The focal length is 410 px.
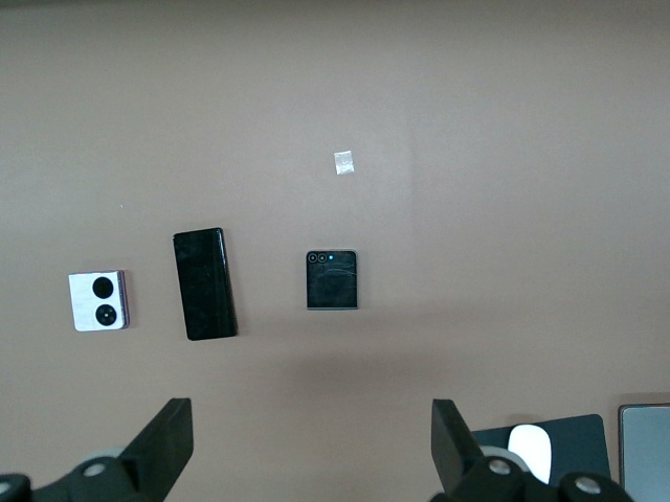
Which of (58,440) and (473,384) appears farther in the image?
(58,440)

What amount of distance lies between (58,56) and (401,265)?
1.863ft

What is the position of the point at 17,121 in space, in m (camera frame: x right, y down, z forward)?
(-0.464, -0.193, 0.581)

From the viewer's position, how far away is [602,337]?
55.8cm

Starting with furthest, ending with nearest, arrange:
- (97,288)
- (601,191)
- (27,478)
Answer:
(97,288) → (601,191) → (27,478)

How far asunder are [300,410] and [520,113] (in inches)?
20.30

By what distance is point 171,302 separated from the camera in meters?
0.590

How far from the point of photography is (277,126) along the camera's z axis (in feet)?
1.842

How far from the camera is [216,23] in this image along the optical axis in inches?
21.81

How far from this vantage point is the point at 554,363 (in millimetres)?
564

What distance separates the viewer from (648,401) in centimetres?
56.0

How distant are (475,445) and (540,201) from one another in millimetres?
509

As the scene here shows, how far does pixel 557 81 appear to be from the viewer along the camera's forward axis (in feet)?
1.759

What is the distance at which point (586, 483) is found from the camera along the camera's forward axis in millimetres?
94

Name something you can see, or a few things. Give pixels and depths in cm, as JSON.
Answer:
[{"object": "lavender phone", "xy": [97, 302], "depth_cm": 58.3}, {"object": "slab", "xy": [205, 282], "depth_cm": 57.7}, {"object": "black phone", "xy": [332, 278], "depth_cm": 56.7}]

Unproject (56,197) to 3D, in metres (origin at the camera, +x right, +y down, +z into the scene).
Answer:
(-0.412, -0.085, 0.587)

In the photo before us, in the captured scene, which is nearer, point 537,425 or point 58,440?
point 537,425

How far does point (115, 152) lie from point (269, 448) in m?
0.485
